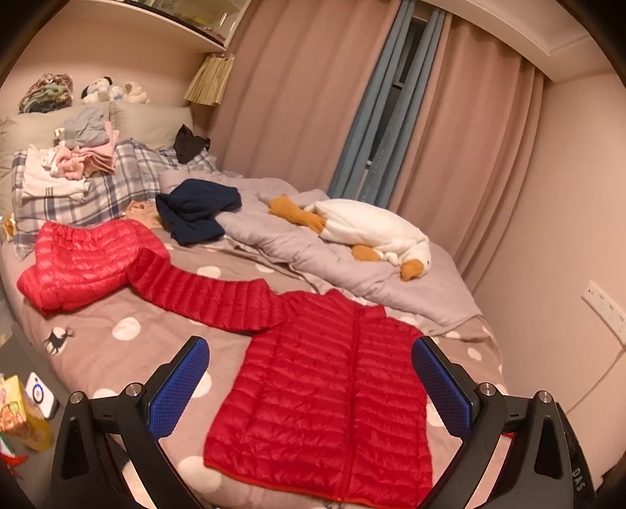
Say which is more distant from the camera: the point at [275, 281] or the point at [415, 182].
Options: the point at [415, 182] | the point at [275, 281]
the point at [415, 182]

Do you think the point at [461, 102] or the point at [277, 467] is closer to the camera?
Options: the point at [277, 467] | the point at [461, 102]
the point at [277, 467]

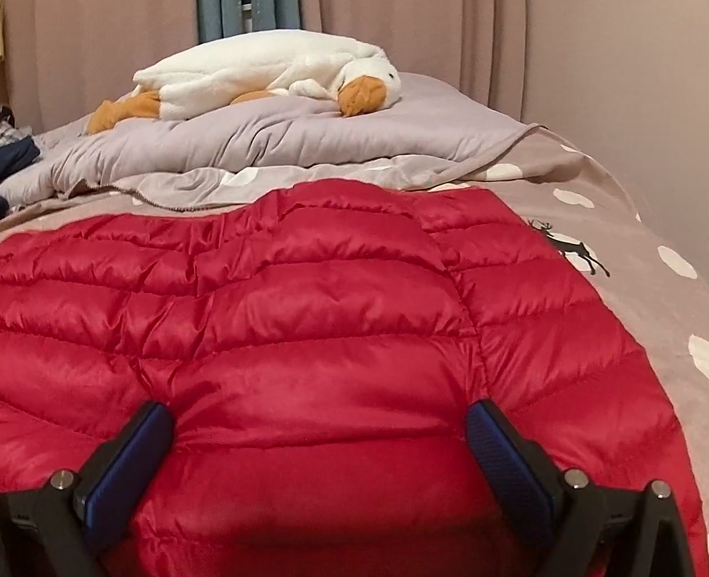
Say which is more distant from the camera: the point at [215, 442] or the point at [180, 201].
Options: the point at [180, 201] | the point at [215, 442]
the point at [180, 201]

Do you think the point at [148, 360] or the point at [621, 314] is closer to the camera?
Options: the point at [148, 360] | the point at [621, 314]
the point at [148, 360]

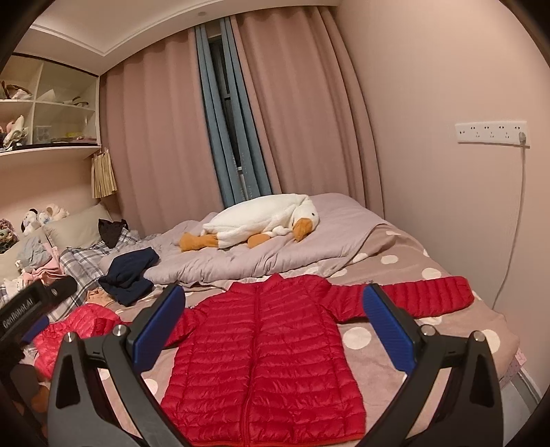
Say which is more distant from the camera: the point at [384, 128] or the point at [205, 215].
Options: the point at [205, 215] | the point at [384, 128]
the point at [205, 215]

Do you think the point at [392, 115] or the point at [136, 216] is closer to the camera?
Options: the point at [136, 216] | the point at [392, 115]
the point at [392, 115]

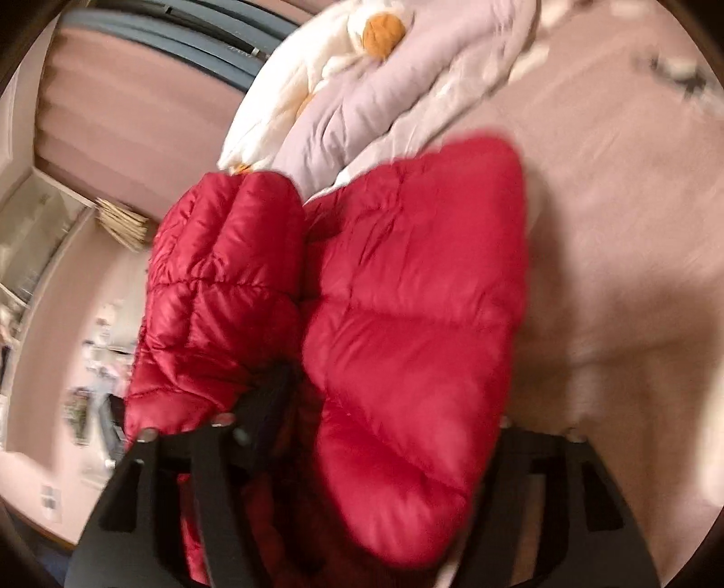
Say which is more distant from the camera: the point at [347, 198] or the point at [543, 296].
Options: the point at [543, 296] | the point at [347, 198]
the point at [347, 198]

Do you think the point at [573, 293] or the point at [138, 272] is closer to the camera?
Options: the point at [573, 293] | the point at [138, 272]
the point at [573, 293]

